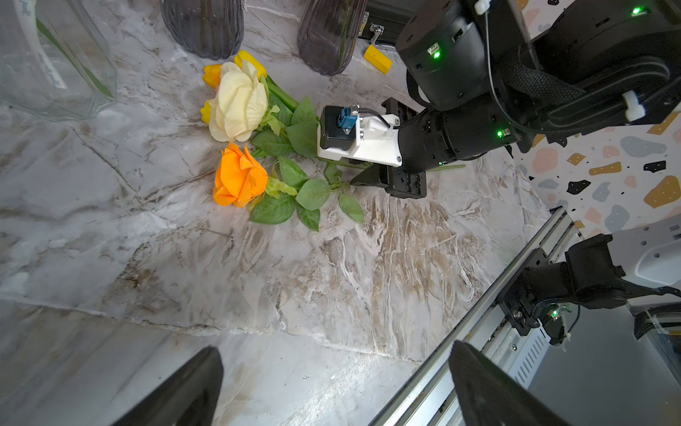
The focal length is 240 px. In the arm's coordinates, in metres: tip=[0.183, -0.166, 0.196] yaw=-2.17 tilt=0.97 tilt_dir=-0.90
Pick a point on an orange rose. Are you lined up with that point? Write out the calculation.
Orange rose: pixel (242, 176)
Where the gripper would land if lowered vertically: (264, 348)
Gap right in the picture ≈ -0.049 m
Gap up in the picture ≈ 0.152 m
Picture right, in the arm's axes = (cos(yaw), sin(yaw)) = (cos(-2.17), sin(-2.17)) = (-0.564, -0.826)
Picture up, in the arm's axes = (-sin(yaw), cos(yaw)) = (0.826, -0.564)
Move = gap right × picture right + gap up × picture up = -0.049 × (-0.564, -0.826) + 0.152 × (0.826, -0.564) = (0.153, -0.045) m
Goal = tip + move = (0.183, -0.166) + (0.153, -0.045) = (0.336, -0.211) m
Distance to move = √(0.153² + (-0.045)²) = 0.159 m
Lined up (within 0.02 m)? 0.159 ≥ 0.02, so no
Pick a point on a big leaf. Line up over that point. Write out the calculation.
Big leaf: pixel (315, 191)
Where the gripper would land if lowered vertically: (264, 348)
Gap right in the picture ≈ 0.038 m
Gap up in the picture ≈ 0.166 m
Picture right, in the arm's axes = (cos(yaw), sin(yaw)) = (cos(-2.17), sin(-2.17)) = (-0.564, -0.826)
Picture up, in the arm's axes = (-sin(yaw), cos(yaw)) = (0.826, -0.564)
Move = gap right × picture right + gap up × picture up = 0.038 × (-0.564, -0.826) + 0.166 × (0.826, -0.564) = (0.116, -0.125) m
Goal = tip + move = (0.183, -0.166) + (0.116, -0.125) = (0.299, -0.291) m
Distance to move = √(0.116² + (-0.125)²) = 0.171 m
Lined up to begin with (within 0.02 m)? 0.171 ≥ 0.02, so no
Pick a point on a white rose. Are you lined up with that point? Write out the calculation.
White rose: pixel (239, 102)
Where the gripper would land if lowered vertically: (264, 348)
Gap right in the picture ≈ -0.065 m
Gap up in the picture ≈ 0.217 m
Picture right, in the arm's axes = (cos(yaw), sin(yaw)) = (cos(-2.17), sin(-2.17)) = (-0.564, -0.826)
Picture up, in the arm's axes = (-sin(yaw), cos(yaw)) = (0.826, -0.564)
Move = gap right × picture right + gap up × picture up = -0.065 × (-0.564, -0.826) + 0.217 × (0.826, -0.564) = (0.216, -0.069) m
Goal = tip + move = (0.183, -0.166) + (0.216, -0.069) = (0.399, -0.235) m
Distance to move = √(0.216² + (-0.069)²) = 0.227 m
Lined up (within 0.02 m)? 0.227 ≥ 0.02, so no
